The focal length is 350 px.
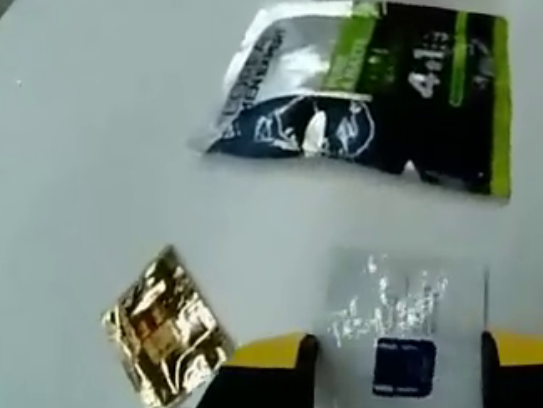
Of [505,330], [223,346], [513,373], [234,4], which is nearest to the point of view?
[513,373]

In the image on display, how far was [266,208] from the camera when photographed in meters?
0.165

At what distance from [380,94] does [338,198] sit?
2.20 inches

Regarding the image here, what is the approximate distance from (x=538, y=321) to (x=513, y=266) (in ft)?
0.088

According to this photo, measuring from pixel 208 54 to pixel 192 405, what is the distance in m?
0.202

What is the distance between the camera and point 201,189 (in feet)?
0.595

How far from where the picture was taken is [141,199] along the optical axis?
19.4 centimetres

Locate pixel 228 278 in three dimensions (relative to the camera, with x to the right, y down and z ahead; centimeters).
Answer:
(-2.1, 3.3, 16.0)

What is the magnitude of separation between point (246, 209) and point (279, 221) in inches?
0.72

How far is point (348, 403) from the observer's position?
0.410ft

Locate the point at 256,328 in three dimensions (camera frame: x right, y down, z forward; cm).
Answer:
(-0.9, 5.3, 14.8)

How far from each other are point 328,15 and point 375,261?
149 mm

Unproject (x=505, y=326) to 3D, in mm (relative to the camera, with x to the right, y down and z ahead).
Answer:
(89, 52, 112)

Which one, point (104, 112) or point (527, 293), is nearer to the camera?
point (527, 293)

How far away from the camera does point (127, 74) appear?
24.4cm

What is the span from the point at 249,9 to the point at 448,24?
0.136 metres

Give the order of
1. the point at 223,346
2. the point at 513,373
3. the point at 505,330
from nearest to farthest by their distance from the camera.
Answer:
the point at 513,373, the point at 505,330, the point at 223,346

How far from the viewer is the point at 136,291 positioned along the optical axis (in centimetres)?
17.6

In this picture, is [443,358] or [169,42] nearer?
[443,358]

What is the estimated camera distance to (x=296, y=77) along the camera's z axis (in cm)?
18.1

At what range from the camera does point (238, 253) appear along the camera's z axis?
16.3 cm

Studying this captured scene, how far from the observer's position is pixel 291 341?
108 millimetres
